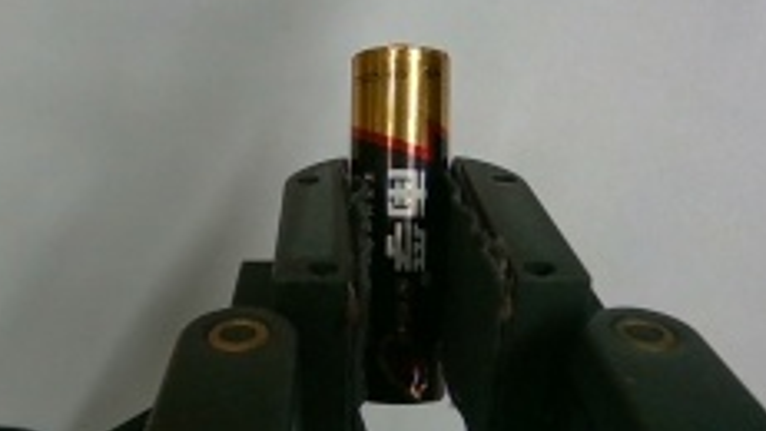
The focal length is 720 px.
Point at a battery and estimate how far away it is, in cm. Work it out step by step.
Position in the image: (402, 71)
Edges: (401, 44), (401, 402)
Apparent size = 402 - 44 = 358 px
Physical size ~ 4.4 cm
Depth = focal length * physical size / apparent size = 720 * 4.4 / 358 = 8.8 cm
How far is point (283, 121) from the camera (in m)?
0.178
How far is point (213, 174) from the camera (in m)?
0.175
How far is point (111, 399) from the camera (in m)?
0.162
